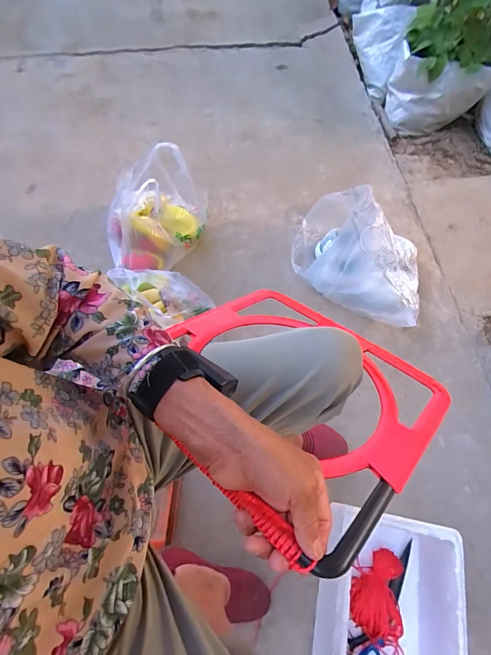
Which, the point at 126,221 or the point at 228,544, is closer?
the point at 228,544

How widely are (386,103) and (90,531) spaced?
1700 millimetres

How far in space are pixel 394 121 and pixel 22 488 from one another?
1.64 m

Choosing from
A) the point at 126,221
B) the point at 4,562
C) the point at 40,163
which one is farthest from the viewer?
the point at 40,163

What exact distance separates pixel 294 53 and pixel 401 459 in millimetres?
1873

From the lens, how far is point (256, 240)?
1.07 meters

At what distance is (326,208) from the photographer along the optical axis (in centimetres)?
102.5

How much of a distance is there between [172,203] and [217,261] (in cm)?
21.5

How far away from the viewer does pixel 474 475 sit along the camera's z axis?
0.82 metres

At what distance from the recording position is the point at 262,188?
119.0cm

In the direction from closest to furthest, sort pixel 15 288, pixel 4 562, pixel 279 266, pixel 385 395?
pixel 4 562 → pixel 15 288 → pixel 385 395 → pixel 279 266

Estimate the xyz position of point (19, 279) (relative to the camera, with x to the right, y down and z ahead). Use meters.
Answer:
(-0.166, -0.035, 0.255)

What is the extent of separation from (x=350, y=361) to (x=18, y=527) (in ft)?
1.18

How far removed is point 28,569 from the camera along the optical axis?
240 millimetres

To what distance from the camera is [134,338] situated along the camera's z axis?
0.29m

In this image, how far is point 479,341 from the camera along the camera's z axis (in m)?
0.99

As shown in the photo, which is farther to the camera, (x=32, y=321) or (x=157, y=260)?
(x=157, y=260)

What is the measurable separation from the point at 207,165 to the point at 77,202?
1.523 feet

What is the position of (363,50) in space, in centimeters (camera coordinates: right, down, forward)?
(49.4, -116.3, 145.6)

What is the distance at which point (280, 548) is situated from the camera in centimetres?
27.6

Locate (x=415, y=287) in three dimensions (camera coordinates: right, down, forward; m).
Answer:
(0.473, -0.113, 0.968)

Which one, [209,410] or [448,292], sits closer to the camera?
[209,410]

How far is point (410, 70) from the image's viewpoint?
1.24 metres
